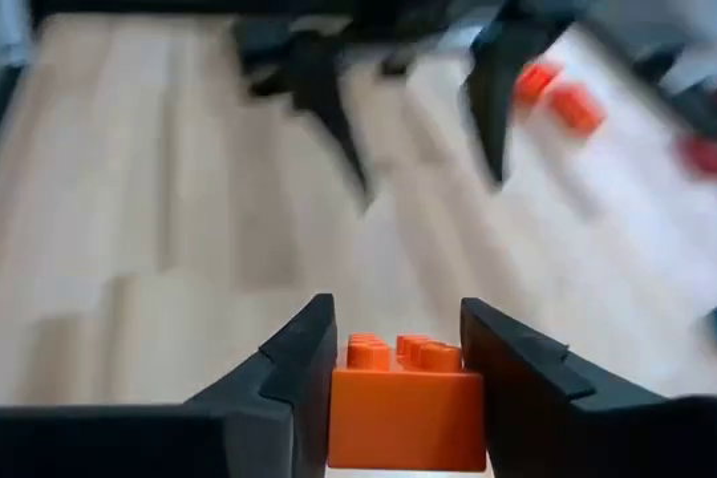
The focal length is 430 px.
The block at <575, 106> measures 4 centimetres across.
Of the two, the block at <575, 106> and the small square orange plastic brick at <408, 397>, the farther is the block.
